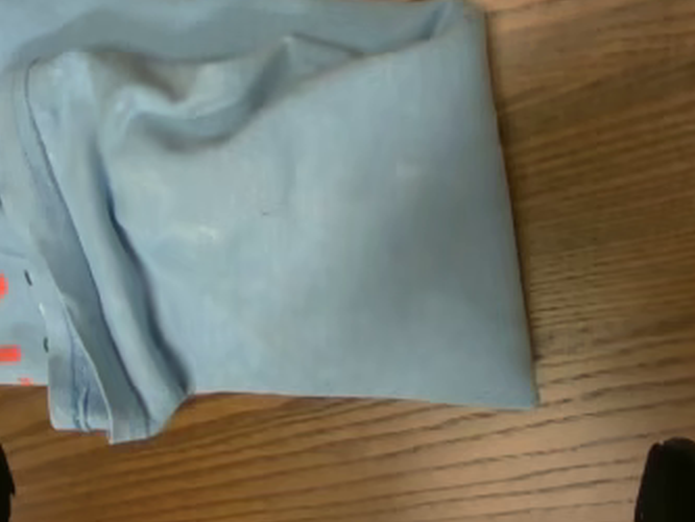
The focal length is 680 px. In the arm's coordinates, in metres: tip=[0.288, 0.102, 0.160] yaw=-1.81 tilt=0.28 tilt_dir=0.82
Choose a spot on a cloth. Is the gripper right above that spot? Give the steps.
Cloth: at (128, 193)
Where the gripper would land: (429, 214)
Gap right in the image: about -0.108 m
Gap up in the image: about 0.000 m
Image right, in the arm's axes = (cos(yaw), sin(yaw)) = (cos(-1.81), sin(-1.81)) = (-0.237, -0.972)
Image up, in the arm's axes = (-sin(yaw), cos(yaw)) = (0.972, -0.237)
Move = gap right * image right + gap up * image up = -0.108 * (-0.237, -0.972) + 0.000 * (0.972, -0.237) = (0.026, 0.105) m
Goal = tip + move = (0.288, 0.102) + (0.026, 0.105) = (0.314, 0.207) m
Distance to move = sqrt(0.026^2 + 0.105^2) = 0.108 m
Lined up (within 0.02 m)? 0.108 >= 0.02, so no
